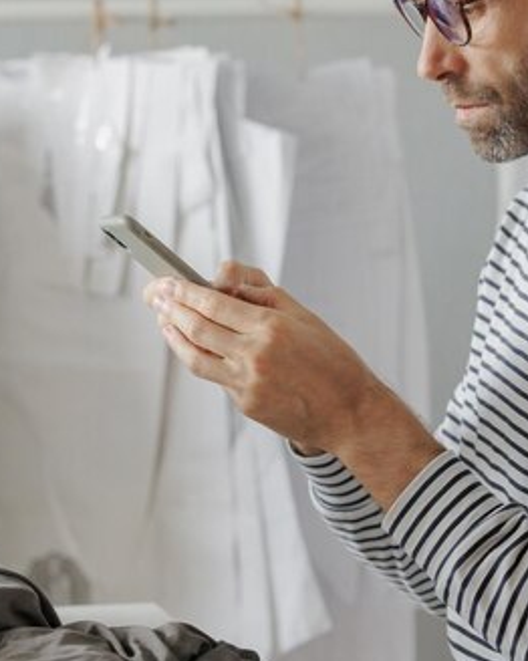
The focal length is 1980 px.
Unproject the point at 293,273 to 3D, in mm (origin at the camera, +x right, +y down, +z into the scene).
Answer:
(41, -80, 2748)

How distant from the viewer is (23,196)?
2704 millimetres

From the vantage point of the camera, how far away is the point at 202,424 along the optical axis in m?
2.70

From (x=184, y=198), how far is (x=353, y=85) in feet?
0.97

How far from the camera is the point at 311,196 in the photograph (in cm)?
275

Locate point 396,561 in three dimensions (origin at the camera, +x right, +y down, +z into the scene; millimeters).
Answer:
(132, 231, 1973)

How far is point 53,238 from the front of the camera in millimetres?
2697

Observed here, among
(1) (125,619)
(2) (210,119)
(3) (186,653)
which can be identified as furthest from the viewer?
(2) (210,119)

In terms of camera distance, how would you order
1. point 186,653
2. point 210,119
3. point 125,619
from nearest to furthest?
point 186,653 < point 125,619 < point 210,119

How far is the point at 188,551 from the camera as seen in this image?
8.87ft

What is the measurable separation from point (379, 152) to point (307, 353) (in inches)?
46.2

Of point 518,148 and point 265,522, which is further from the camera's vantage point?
point 265,522

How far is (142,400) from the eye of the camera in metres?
2.71

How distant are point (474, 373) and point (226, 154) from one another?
0.80 m

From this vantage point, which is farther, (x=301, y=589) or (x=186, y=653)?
(x=301, y=589)

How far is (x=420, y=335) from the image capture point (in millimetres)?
2823

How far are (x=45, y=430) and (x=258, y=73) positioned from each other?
57 centimetres

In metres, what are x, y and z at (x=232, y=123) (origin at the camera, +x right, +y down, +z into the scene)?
(-0.04, -0.28, 2.67)

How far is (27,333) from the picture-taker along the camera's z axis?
2.71 meters

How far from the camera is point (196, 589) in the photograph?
2704mm

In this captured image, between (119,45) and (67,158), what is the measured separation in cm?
54

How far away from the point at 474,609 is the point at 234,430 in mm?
1108
